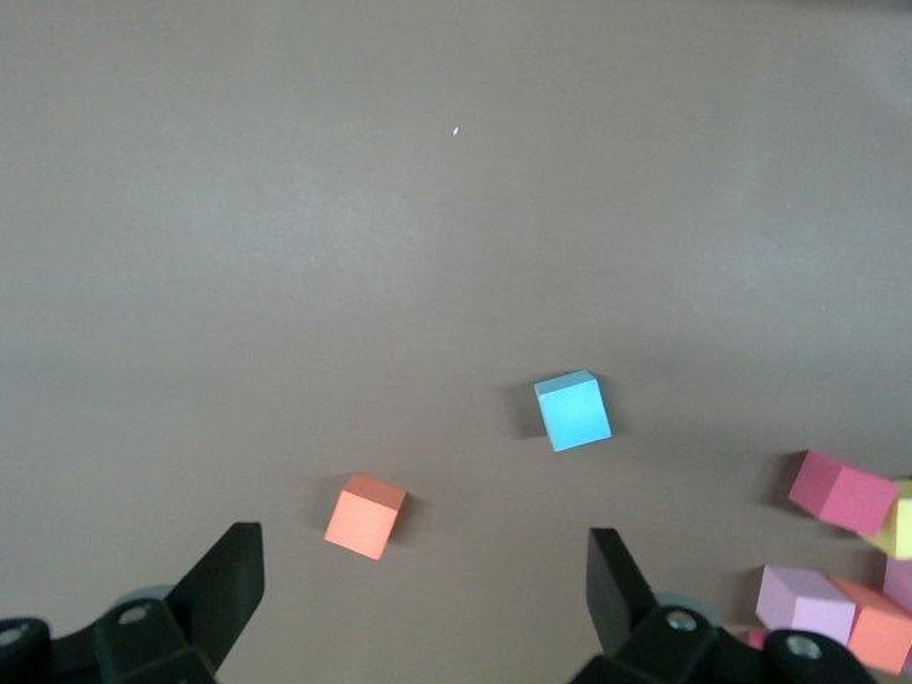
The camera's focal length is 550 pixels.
Input: If this image loads line by line from the bottom up, which of the loose light blue cube at (x=573, y=411) or the loose orange cube at (x=365, y=515) appears on screen first?
Output: The loose orange cube
Input: Hauling the loose orange cube at (x=365, y=515) over to the pink cube at (x=804, y=599), which side of the loose orange cube at (x=365, y=515) is the trailing side, right or left?
Output: Left
Input: Which side of the pink cube at (x=804, y=599) is the loose light blue cube at (x=573, y=411) on, right or left?
Output: Left
Input: Suppose something hits the loose orange cube at (x=365, y=515) on the side next to the loose light blue cube at (x=573, y=411). Does the loose orange cube at (x=365, y=515) move right or left in the image?
Output: Left
